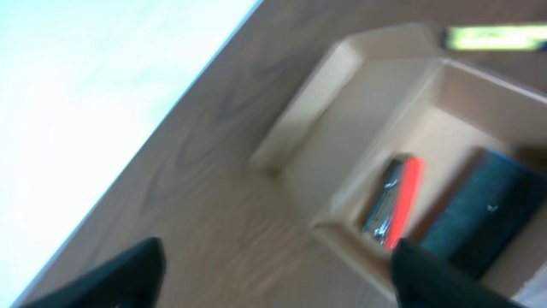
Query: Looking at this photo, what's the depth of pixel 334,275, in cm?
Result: Around 32.7 cm
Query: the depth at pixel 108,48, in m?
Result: Around 0.373 m
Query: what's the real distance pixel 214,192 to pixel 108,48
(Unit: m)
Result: Around 0.246 m
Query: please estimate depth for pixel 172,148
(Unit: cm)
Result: Around 48.0 cm
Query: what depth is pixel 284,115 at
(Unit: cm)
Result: Around 35.8 cm
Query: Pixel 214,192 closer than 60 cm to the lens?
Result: Yes
